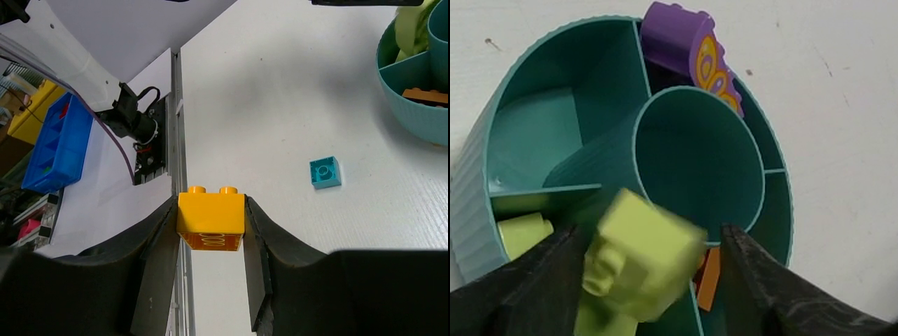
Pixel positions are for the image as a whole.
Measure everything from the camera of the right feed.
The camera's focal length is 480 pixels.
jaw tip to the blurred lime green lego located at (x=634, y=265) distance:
1.1 centimeters
